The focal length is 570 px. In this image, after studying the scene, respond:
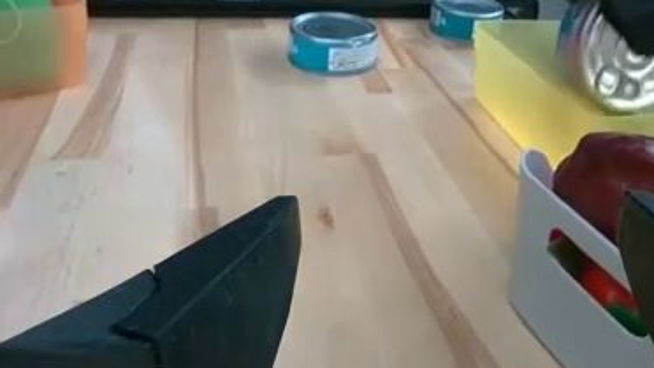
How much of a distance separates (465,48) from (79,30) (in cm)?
37.3

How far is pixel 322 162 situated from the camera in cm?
40.4

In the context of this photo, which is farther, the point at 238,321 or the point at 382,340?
the point at 382,340

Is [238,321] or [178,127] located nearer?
[238,321]

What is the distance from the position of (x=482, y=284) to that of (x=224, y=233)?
0.801 feet

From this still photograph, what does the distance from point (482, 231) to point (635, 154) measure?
0.479 ft

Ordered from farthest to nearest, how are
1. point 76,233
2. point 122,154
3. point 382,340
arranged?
point 122,154 > point 76,233 > point 382,340

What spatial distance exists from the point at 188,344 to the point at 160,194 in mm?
311

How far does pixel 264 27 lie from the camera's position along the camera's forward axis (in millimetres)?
630

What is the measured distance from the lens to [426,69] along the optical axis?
0.55 meters

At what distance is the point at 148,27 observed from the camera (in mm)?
610

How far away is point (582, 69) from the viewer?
1.136 feet

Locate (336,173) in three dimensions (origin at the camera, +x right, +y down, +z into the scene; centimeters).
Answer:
(0.8, -0.8, 39.4)

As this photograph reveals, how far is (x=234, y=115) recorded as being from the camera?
0.46m

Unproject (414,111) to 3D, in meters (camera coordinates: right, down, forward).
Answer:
(0.074, -0.061, 0.474)

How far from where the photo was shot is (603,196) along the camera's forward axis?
0.21 metres

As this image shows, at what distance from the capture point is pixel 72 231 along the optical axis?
0.34 metres

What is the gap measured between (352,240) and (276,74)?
239 millimetres

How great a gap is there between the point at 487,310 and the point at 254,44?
0.39 m

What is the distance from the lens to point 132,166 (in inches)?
15.57

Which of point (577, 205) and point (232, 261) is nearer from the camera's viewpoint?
point (232, 261)

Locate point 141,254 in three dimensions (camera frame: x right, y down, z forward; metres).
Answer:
(-0.096, 0.036, 0.325)

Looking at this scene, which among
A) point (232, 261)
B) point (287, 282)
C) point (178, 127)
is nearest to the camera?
point (232, 261)
